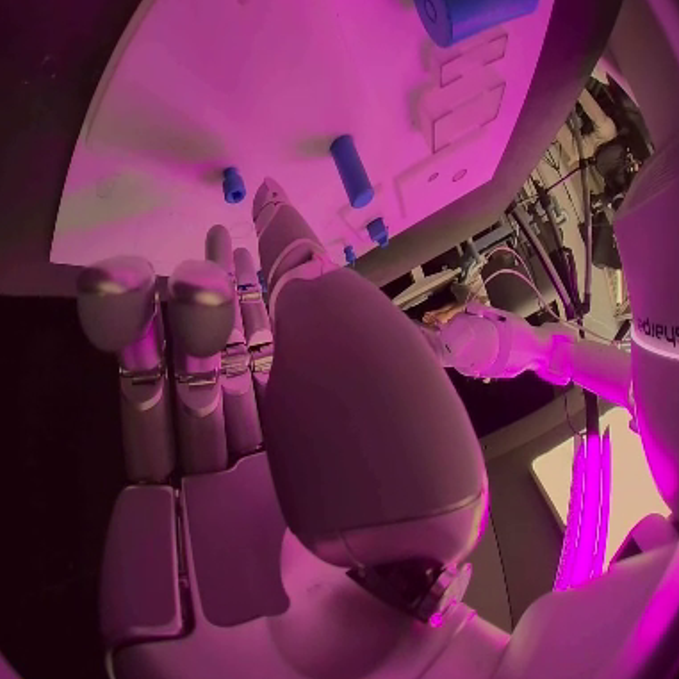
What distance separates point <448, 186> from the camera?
277 millimeters.
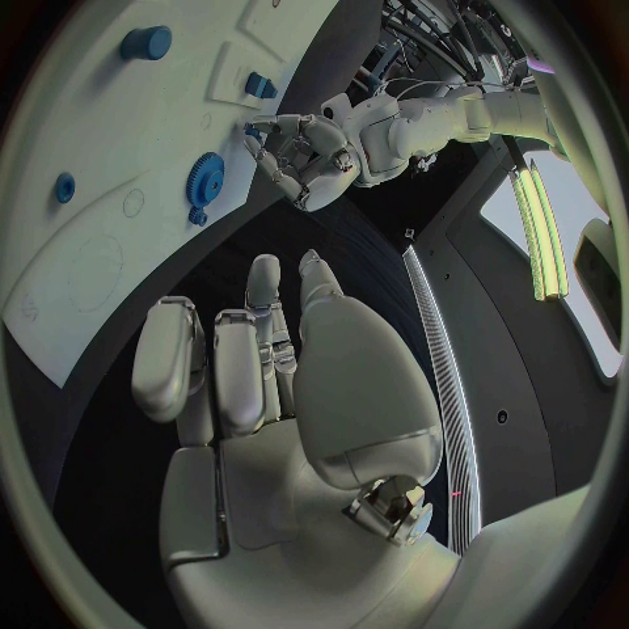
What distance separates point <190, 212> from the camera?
185 millimeters.
